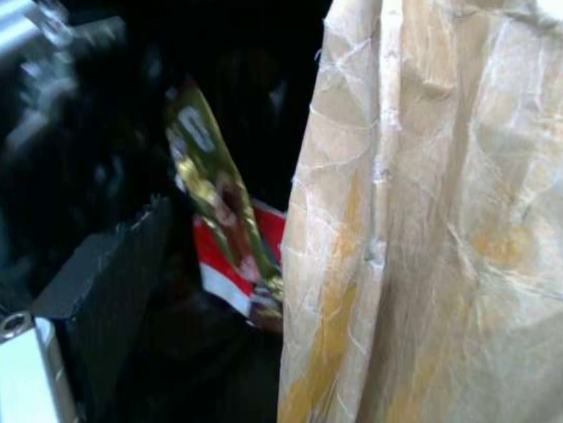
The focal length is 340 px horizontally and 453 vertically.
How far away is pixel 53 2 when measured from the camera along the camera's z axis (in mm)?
154

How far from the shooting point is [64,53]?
16.0 centimetres

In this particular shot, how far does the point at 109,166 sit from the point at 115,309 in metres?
0.147

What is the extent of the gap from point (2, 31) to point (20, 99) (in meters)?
0.021

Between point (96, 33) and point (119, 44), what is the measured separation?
0.016 m

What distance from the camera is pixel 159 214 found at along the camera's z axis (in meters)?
0.115

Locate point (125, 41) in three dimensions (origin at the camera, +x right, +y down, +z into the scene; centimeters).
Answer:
(-9.0, -7.3, 19.1)

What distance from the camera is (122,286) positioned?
0.093m

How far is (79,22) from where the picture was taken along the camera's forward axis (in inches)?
6.49

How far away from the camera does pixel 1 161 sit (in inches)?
5.44

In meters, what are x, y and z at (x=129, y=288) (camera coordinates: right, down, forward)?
(-0.044, 0.017, 0.096)

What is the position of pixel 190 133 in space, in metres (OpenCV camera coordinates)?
(-0.077, -0.049, 0.281)

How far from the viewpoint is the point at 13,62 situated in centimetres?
13.7

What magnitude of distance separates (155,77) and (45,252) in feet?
0.362

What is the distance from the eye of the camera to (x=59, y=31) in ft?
0.515

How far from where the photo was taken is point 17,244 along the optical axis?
0.526 ft
